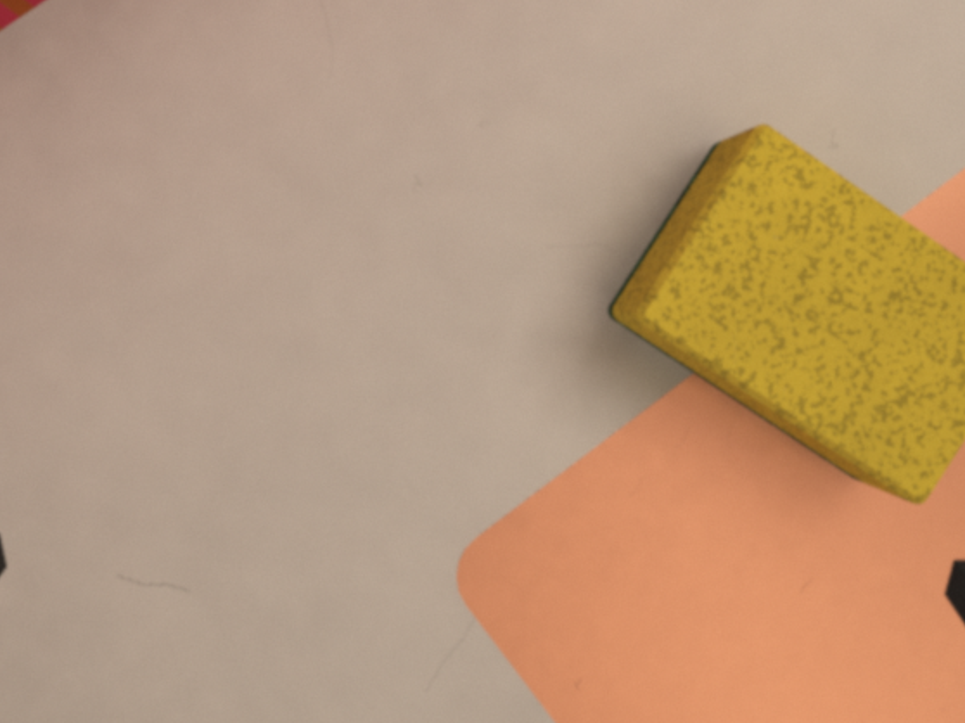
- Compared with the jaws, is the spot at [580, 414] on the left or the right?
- Right.
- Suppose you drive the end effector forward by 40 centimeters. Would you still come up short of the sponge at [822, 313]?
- No.
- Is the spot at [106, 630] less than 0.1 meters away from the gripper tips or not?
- No.
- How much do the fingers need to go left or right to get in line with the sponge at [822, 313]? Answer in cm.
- Right: 10.4 centimeters.
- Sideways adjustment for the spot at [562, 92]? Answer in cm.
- Right: 2.7 centimeters.
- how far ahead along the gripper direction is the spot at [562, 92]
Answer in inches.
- 9.7 inches.
